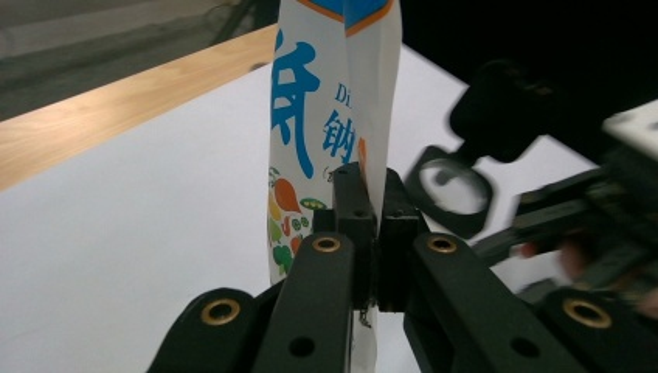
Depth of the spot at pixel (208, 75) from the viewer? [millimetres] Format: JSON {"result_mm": 428}
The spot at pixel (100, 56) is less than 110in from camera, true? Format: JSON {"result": true}
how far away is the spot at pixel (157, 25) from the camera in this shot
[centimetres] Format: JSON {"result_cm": 151.1}
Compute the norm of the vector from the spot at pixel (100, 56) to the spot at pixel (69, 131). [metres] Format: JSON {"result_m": 1.249}
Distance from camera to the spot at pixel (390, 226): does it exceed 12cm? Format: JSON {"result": false}
